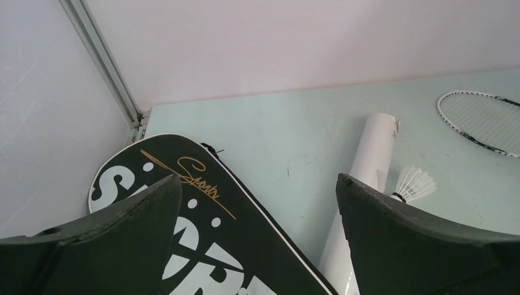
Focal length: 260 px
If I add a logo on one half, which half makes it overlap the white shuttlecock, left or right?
Right
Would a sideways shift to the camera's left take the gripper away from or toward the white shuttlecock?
Away from
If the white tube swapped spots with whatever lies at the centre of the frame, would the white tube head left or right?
Left
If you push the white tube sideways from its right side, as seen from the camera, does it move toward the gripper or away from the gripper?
Toward the gripper
